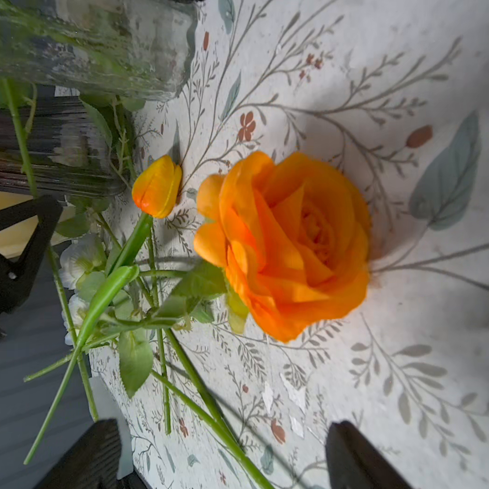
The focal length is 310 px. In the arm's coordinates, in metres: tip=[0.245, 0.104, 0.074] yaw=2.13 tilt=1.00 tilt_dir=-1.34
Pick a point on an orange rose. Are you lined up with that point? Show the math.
Orange rose: at (287, 234)
Spot straight below the gripper: (364, 367)
Error right in the picture: about -0.008 m
Error up in the picture: about 0.055 m
Picture right, in the arm's axes = (cos(yaw), sin(yaw)) = (cos(2.13), sin(2.13)) = (-0.531, 0.848)
Picture up, in the arm's axes = (-sin(yaw), cos(yaw)) = (-0.848, -0.531)
Move = error right * picture right + error up * picture up = -0.008 * (-0.531, 0.848) + 0.055 * (-0.848, -0.531) = (-0.042, -0.036) m
Goal = tip + move = (0.245, 0.104) + (-0.042, -0.036) = (0.203, 0.068) m
Distance to move = sqrt((-0.042)^2 + (-0.036)^2) = 0.055 m
Lined up (within 0.02 m)? 0.055 >= 0.02, so no
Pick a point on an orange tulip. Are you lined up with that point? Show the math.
Orange tulip: at (156, 186)
Spot straight below the gripper: (364, 367)
Error right in the picture: about -0.163 m
Error up in the picture: about 0.071 m
Picture right, in the arm's axes = (cos(yaw), sin(yaw)) = (cos(2.13), sin(2.13)) = (-0.531, 0.848)
Picture up, in the arm's axes = (-sin(yaw), cos(yaw)) = (-0.848, -0.531)
Move = error right * picture right + error up * picture up = -0.163 * (-0.531, 0.848) + 0.071 * (-0.848, -0.531) = (0.026, -0.176) m
Goal = tip + move = (0.245, 0.104) + (0.026, -0.176) = (0.271, -0.072) m
Distance to move = sqrt(0.026^2 + (-0.176)^2) = 0.178 m
Lined up (within 0.02 m)? 0.178 >= 0.02, so no
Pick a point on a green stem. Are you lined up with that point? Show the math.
Green stem: at (225, 435)
Spot straight below the gripper: (364, 367)
Error right in the picture: about -0.099 m
Error up in the picture: about -0.095 m
Picture right, in the arm's axes = (cos(yaw), sin(yaw)) = (cos(2.13), sin(2.13)) = (-0.531, 0.848)
Picture up, in the arm's axes = (-sin(yaw), cos(yaw)) = (-0.848, -0.531)
Move = error right * picture right + error up * picture up = -0.099 * (-0.531, 0.848) + (-0.095) * (-0.848, -0.531) = (0.133, -0.034) m
Goal = tip + move = (0.245, 0.104) + (0.133, -0.034) = (0.378, 0.070) m
Distance to move = sqrt(0.133^2 + (-0.034)^2) = 0.137 m
Lined up (within 0.02 m)? 0.137 >= 0.02, so no
